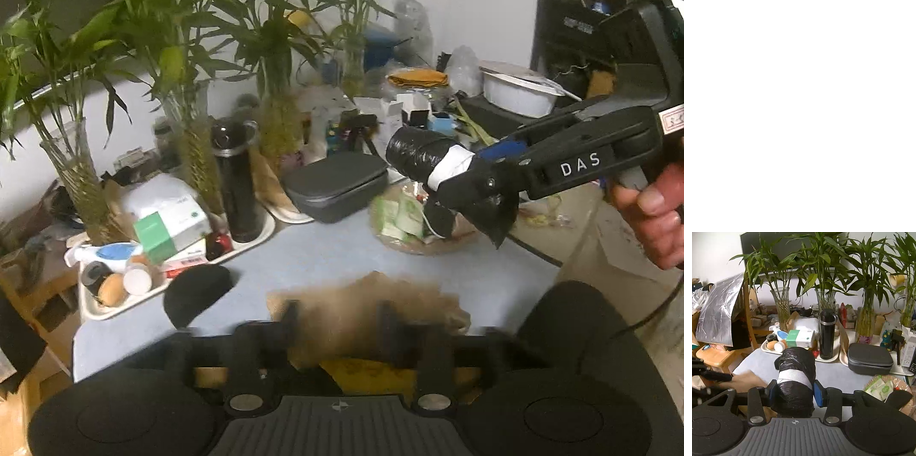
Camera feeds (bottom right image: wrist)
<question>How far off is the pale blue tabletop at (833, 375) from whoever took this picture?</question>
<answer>535 mm.</answer>
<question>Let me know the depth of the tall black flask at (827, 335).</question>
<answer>Its depth is about 541 mm.</answer>
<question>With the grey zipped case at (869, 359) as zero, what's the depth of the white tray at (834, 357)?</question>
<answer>The white tray at (834, 357) is farther by 126 mm.</answer>
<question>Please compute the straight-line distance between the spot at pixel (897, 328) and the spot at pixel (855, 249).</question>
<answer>My estimate is 427 mm.</answer>
